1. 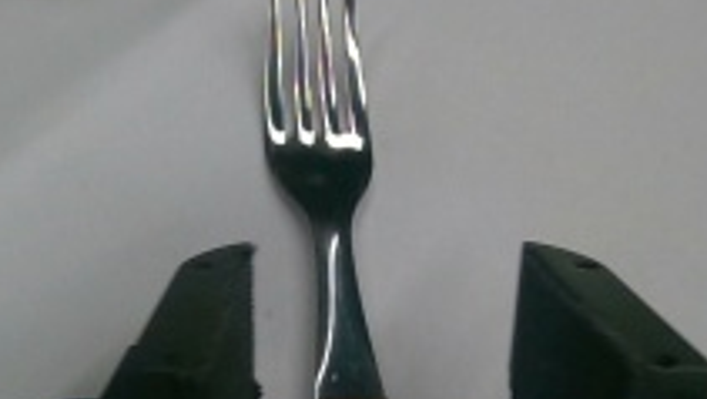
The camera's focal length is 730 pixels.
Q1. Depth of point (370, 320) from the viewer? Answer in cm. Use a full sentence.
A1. The estimated depth of point (370, 320) from the camera is 14.4 cm.

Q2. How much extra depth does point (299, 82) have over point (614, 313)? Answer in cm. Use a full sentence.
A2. Taking point (614, 313) as the reference, point (299, 82) is farther away by 9.9 cm.

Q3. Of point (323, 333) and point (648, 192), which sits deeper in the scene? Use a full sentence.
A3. For point (323, 333) versus point (648, 192), the deeper object is point (648, 192).

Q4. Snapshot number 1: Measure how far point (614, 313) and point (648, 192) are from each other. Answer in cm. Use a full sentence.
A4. The real-world distance between point (614, 313) and point (648, 192) is approximately 10.4 cm.

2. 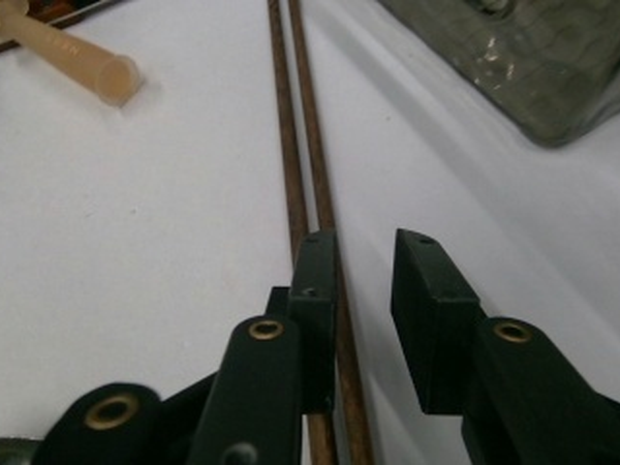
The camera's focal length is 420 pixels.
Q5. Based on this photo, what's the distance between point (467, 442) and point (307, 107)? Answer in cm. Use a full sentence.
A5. distance from point (467, 442) to point (307, 107) is roughly 12.8 cm

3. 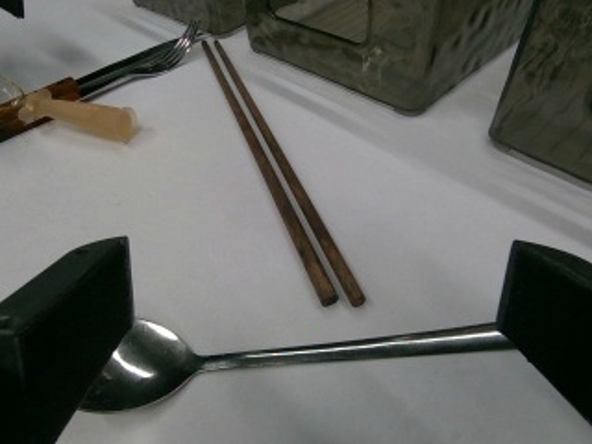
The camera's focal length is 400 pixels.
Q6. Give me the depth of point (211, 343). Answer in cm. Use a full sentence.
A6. Measured from the camera, point (211, 343) is 14.9 cm away.

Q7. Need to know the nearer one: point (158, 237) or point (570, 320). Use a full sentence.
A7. Between point (158, 237) and point (570, 320), the one closer to the camera is point (570, 320).

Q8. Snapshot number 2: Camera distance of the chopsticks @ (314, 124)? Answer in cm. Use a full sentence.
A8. The estimated depth of the chopsticks @ (314, 124) from the camera is 15.8 cm.

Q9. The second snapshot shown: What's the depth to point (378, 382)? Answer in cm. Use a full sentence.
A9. From the lens, point (378, 382) is about 11.7 cm away.

